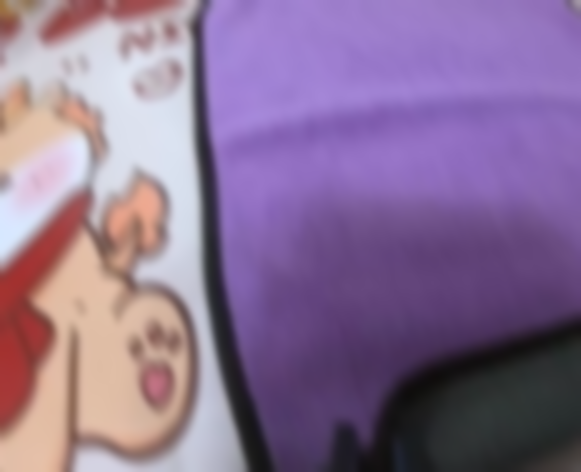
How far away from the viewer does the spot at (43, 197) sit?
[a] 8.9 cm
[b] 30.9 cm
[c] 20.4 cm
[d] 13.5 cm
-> [c]
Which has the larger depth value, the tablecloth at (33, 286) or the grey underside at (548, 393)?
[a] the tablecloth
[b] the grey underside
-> [a]
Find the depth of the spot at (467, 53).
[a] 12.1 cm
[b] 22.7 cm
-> [b]
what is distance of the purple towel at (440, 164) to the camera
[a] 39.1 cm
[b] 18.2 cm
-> [b]
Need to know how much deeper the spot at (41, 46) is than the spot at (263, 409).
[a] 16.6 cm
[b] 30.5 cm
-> [a]
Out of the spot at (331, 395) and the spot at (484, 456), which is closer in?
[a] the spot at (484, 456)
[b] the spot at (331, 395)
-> [a]
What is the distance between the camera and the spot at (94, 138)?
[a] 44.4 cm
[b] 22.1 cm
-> [b]
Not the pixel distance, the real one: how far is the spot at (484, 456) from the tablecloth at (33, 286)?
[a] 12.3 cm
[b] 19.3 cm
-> [b]
